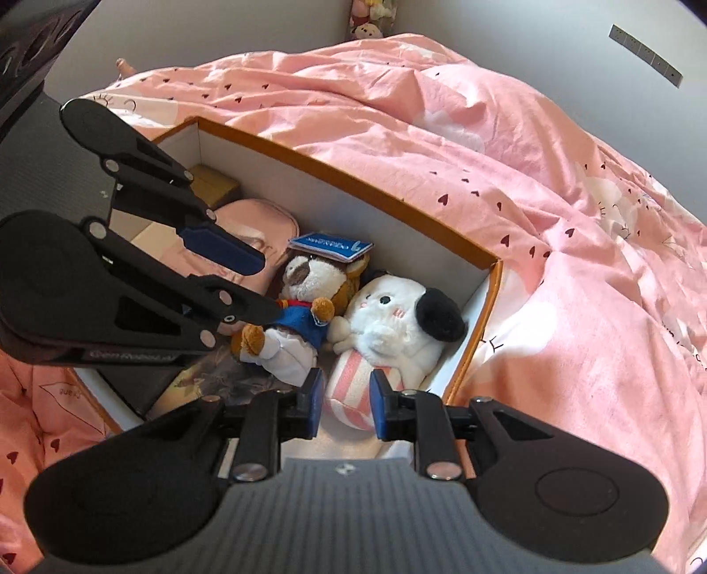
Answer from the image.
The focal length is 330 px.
When the white plush dog at column 397, row 318 and the pink pouch at column 261, row 225 are compared by camera distance, the farther is the pink pouch.
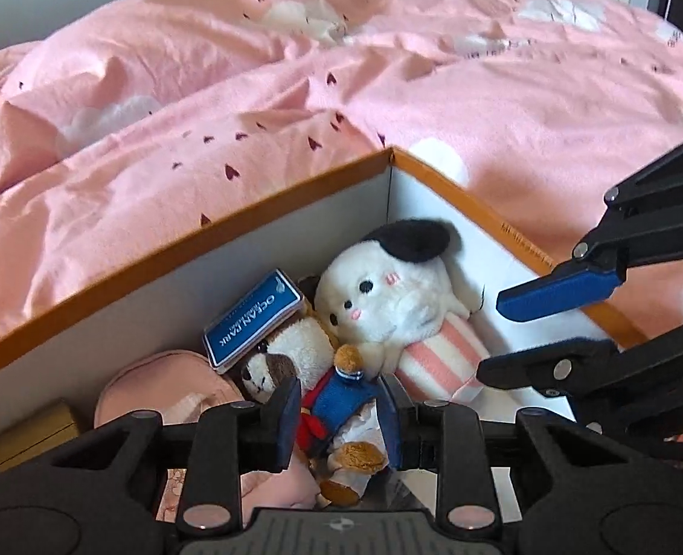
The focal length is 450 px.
When the spot at pixel column 523, row 343 and the small gold box at column 34, row 432 are compared by camera distance, the farther is the spot at pixel column 523, row 343.
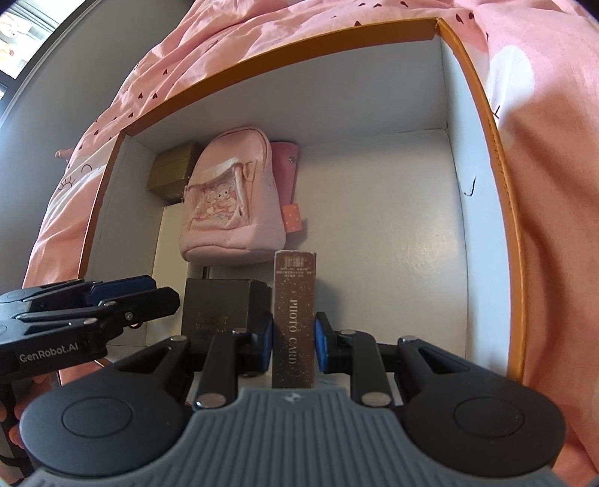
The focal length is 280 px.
When the black box at column 221, row 311 and the brown photo card box at column 294, row 318 are compared by camera distance, the farther is the black box.
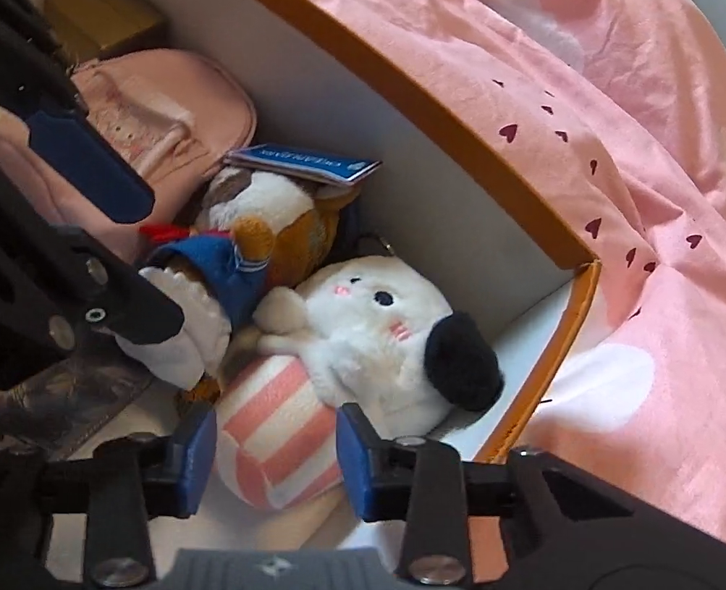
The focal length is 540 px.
When the pink striped cup at column 275, row 436 and the small brown carton at column 100, row 9 are compared by camera distance, the farther is the small brown carton.
